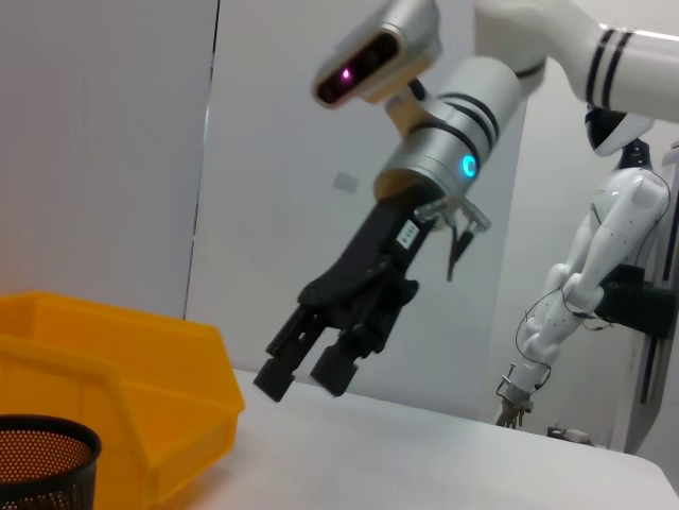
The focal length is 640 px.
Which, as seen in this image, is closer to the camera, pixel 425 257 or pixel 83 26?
pixel 83 26

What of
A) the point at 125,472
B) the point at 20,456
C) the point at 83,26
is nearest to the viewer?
the point at 20,456

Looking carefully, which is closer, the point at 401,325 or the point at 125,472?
the point at 125,472

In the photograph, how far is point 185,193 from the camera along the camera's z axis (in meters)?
0.83

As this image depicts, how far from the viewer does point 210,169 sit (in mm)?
853

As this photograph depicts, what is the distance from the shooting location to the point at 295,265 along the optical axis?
0.84 m

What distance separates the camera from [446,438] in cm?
70.1

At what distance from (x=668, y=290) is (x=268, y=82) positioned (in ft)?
4.75

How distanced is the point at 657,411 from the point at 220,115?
5.242 ft

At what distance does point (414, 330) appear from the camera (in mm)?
806

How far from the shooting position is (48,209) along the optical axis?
59.2 cm

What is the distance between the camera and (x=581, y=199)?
2308mm

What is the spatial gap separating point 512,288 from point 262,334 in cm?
171.5

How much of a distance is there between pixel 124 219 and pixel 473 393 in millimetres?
458

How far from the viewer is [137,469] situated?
1.363ft

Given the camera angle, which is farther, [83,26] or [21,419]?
[83,26]

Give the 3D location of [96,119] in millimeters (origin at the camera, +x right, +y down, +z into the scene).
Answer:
(-232, -136, 639)

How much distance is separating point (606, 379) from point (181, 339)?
2219 mm

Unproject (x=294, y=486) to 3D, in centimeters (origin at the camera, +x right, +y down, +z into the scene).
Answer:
(-3.2, 19.0, 54.0)

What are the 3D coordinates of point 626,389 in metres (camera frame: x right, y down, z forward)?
(0.846, 0.378, 1.878)

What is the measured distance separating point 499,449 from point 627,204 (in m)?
1.27

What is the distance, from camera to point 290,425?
0.68m

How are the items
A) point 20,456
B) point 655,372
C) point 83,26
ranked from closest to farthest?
point 20,456 → point 83,26 → point 655,372
